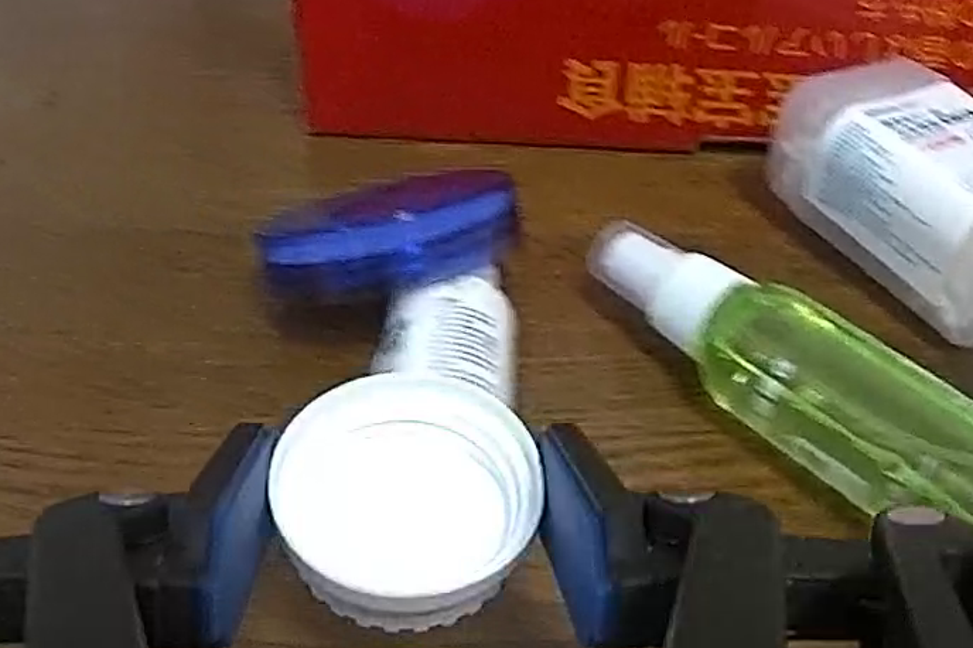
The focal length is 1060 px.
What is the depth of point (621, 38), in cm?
32.3
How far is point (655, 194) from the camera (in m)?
0.323
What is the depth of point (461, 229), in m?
0.245
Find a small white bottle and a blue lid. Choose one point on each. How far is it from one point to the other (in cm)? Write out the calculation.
Small white bottle: at (891, 162), depth ≈ 25.8 cm
Blue lid: at (427, 225), depth ≈ 24.2 cm
Gap in the image plane ≈ 12.4 cm
Depth gap = 25.8 - 24.2 = 1.6 cm
Distance = √(gap in the image plane² + depth gap²) = √(12.4² + 1.6²) = 12.5 cm
